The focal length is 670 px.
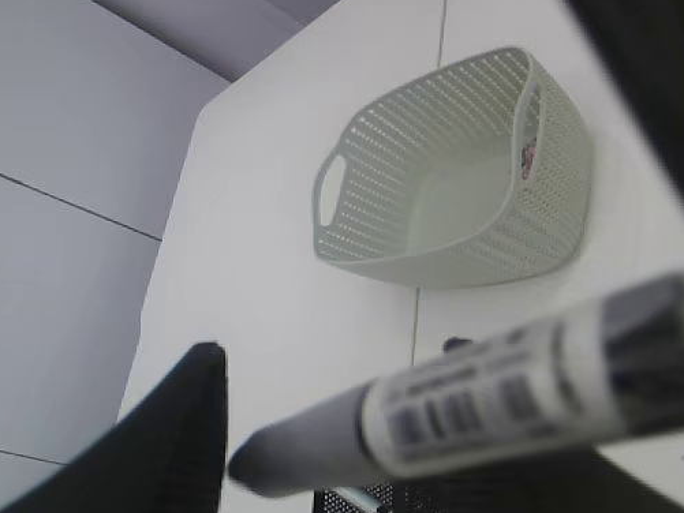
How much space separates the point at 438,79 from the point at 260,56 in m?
0.824

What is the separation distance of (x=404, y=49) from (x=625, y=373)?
2.290ft

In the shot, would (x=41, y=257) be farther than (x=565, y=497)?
Yes

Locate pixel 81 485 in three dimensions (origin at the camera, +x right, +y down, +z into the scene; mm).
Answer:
(-29, 25, 76)

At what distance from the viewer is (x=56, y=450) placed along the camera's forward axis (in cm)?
92.2

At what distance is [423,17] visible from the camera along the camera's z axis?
714mm

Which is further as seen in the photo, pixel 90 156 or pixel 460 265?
pixel 90 156

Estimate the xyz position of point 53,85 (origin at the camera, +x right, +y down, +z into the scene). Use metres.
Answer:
(-0.454, -0.270, 1.034)

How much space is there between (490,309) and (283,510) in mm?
261

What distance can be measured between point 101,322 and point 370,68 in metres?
0.554

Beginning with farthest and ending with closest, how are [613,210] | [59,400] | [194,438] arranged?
[59,400], [613,210], [194,438]

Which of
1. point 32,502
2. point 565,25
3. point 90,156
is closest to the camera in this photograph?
point 32,502

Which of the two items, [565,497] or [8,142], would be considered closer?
[565,497]

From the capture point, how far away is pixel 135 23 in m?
1.186

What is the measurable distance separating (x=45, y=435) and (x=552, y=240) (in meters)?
0.762

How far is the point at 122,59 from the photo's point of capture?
1.131 meters

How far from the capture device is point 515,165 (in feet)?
1.290

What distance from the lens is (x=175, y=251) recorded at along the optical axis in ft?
3.298

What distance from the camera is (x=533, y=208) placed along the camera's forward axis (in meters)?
0.410

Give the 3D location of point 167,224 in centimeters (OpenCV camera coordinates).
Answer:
(-28.2, -5.2, 107.3)

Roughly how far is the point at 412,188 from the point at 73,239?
2.000 ft

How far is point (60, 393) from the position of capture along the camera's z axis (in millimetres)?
939

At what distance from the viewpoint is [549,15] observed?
0.567 m
